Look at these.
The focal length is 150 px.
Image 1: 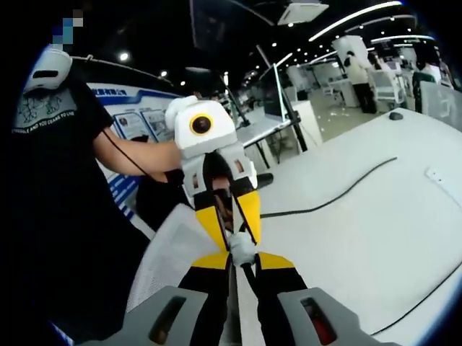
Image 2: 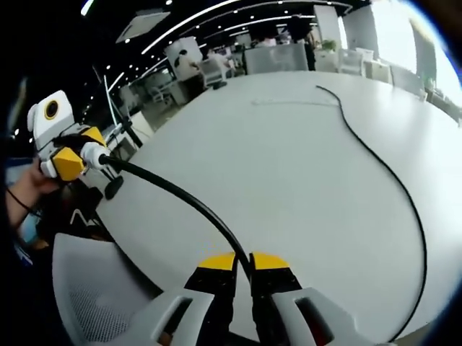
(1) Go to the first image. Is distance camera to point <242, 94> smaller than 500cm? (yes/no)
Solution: yes
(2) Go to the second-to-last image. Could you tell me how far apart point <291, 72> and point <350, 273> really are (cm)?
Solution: approximately 547.8cm
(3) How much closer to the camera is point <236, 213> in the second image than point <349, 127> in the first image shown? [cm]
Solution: 184.1cm
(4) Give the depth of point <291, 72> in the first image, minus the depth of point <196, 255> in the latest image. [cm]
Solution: 372.9cm
